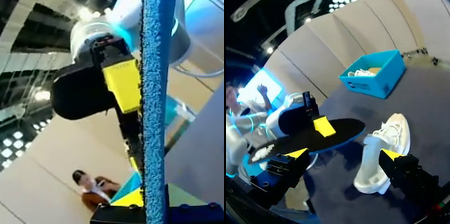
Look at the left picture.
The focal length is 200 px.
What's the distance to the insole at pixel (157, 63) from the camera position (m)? Looks like 0.05 meters.
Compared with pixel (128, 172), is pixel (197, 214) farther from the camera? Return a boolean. False
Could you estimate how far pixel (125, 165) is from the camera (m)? I'd say 2.77 meters.
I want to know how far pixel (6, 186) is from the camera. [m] Roughly 2.00 meters.
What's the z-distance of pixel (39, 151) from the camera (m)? Maybe 2.54 meters.
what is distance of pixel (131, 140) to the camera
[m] Somewhere near 0.24 meters.
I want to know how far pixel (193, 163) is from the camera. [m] Around 0.65 meters.
